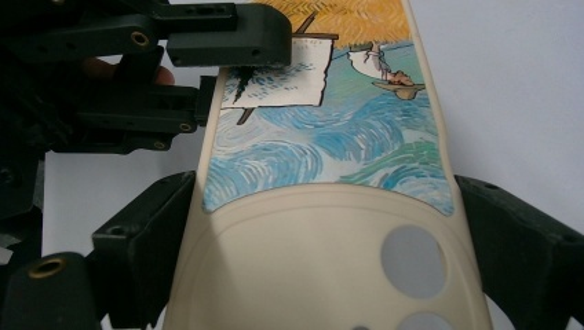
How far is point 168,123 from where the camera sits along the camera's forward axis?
0.421ft

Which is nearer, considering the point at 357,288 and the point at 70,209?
the point at 357,288

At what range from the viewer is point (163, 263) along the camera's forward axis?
0.229ft

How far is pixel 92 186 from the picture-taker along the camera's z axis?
0.236 m

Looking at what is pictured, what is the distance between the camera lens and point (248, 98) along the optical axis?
0.309 ft

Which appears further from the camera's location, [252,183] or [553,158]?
[553,158]

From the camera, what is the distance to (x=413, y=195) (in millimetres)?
78

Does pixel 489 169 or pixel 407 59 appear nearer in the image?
pixel 407 59

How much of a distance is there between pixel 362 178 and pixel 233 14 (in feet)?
0.192

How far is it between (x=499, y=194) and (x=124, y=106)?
14.3cm

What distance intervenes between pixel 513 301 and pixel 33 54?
0.506 feet

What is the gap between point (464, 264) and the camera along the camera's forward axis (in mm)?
74

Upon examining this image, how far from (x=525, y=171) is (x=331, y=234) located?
162 millimetres

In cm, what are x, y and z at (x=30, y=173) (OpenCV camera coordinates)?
(-11.8, 0.4, 13.5)

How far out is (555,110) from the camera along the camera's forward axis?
0.614ft

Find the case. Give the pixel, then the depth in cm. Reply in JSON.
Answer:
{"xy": [324, 158], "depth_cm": 8.2}

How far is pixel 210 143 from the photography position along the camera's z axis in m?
0.089

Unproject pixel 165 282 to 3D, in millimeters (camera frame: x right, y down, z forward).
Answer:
(-30, 28, 71)
